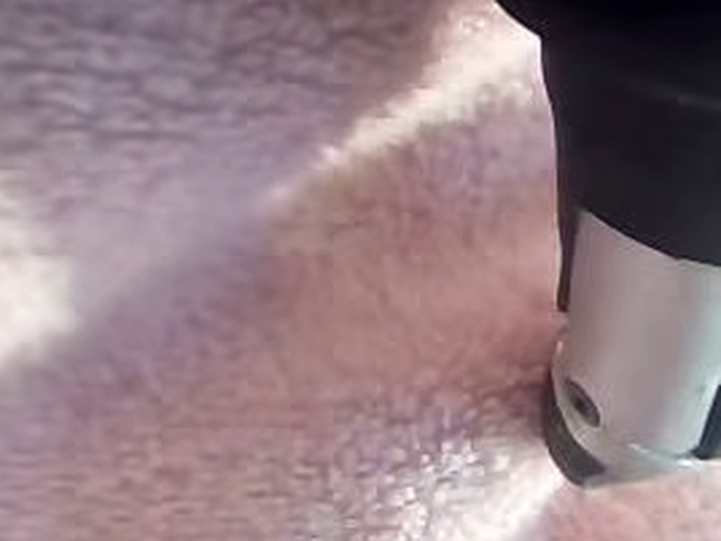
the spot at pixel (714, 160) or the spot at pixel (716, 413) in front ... spot at pixel (714, 160)
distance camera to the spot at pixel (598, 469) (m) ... 0.111
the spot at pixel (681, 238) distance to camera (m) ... 0.094
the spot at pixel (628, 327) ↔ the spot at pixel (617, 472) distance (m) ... 0.019
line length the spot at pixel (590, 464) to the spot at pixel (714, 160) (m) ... 0.043
